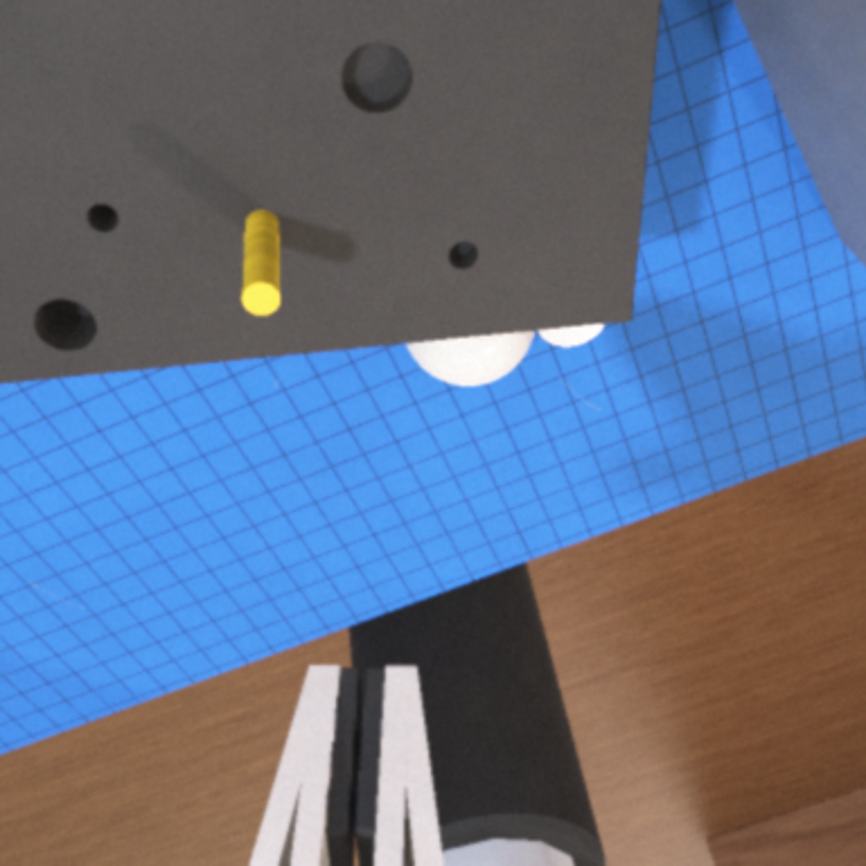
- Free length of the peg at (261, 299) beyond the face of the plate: 0.024 m
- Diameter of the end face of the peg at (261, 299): 0.006 m
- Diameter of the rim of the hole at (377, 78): 0.011 m
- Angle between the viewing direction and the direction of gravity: 38°
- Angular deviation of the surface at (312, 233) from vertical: 90°
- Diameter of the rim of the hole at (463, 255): 0.005 m
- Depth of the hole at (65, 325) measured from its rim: 0.011 m
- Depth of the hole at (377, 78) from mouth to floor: 0.005 m
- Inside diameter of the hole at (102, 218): 0.005 m
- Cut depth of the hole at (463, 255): 0.005 m
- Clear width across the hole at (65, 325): 0.011 m
